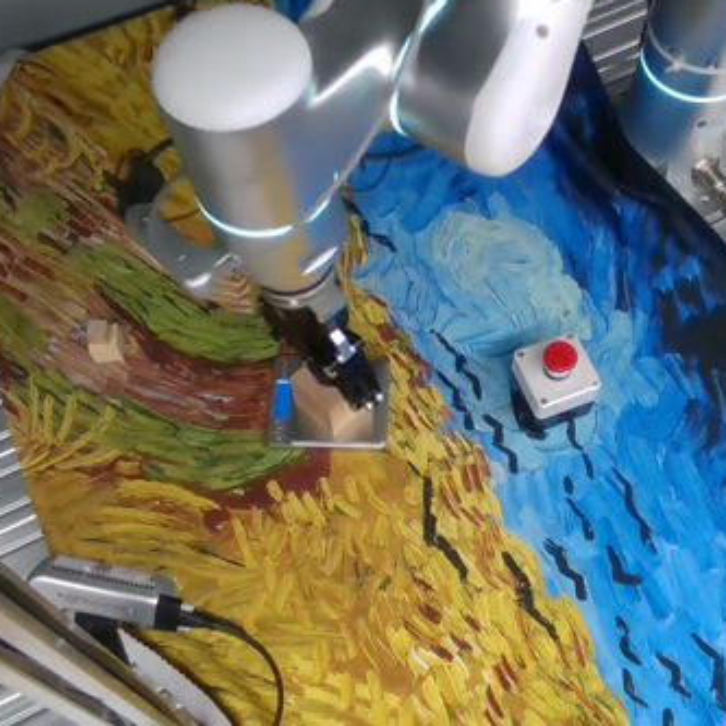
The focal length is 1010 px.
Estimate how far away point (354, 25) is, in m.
0.620
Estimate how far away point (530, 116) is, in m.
0.633
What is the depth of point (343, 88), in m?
0.622
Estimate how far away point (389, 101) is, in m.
0.651
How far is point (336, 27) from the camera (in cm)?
61.6
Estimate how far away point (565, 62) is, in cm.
64.0
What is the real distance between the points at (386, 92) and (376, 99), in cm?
0.8
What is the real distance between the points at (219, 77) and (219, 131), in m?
0.041
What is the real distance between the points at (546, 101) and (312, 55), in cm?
15.1
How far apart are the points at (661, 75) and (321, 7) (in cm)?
55.5
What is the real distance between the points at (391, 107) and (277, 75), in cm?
10.3
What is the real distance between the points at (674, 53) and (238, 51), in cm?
61.4
